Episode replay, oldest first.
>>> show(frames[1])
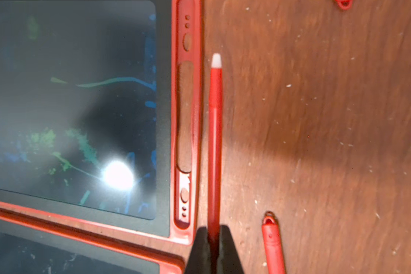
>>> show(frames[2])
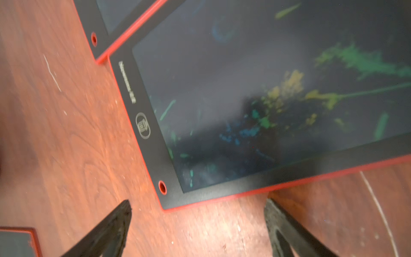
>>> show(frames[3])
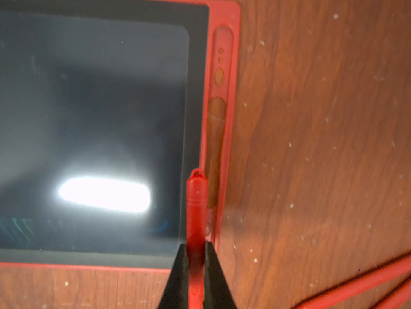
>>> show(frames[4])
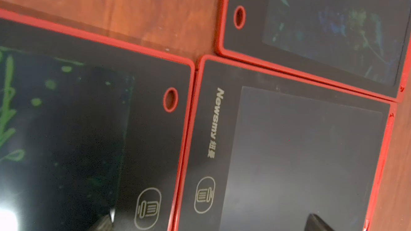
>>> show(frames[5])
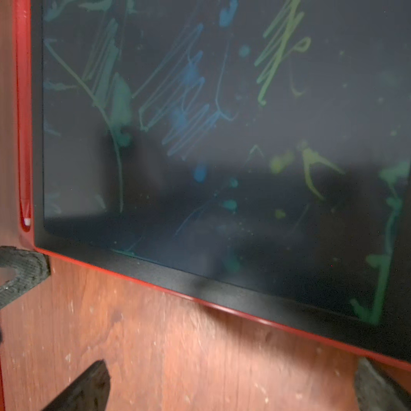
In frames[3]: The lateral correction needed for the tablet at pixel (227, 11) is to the right.
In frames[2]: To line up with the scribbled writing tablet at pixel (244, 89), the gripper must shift right.
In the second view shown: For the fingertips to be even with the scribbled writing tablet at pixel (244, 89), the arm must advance 0.030 m.
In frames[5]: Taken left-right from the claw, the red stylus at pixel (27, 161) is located 0.119 m to the left.
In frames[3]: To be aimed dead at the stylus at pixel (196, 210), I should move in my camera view up.
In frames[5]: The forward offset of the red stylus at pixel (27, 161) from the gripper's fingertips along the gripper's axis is 0.083 m.
